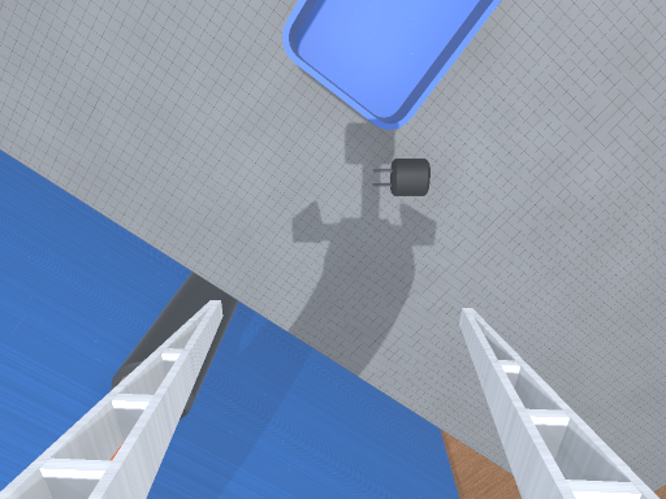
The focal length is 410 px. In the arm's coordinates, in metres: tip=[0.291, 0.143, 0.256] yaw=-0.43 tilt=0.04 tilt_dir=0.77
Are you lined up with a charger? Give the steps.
Charger: at (407, 177)
Spot straight below the gripper: (340, 151)
Offset right in the picture ≈ 0.055 m
Offset up in the picture ≈ -0.015 m
Picture right, in the arm's axes = (cos(yaw), sin(yaw)) = (cos(-0.43), sin(-0.43)) = (0.909, -0.417)
Picture up, in the arm's axes = (-sin(yaw), cos(yaw)) = (0.417, 0.909)
Move = offset right × picture right + offset up × picture up = 0.055 × (0.909, -0.417) + (-0.015) × (0.417, 0.909) = (0.044, -0.037) m
New position = tip + move = (0.291, 0.143) + (0.044, -0.037) = (0.335, 0.106) m
Length of the move = √(0.044² + (-0.037)²) = 0.057 m
Lined up (within 0.02 m)? 0.057 ≥ 0.02, so no
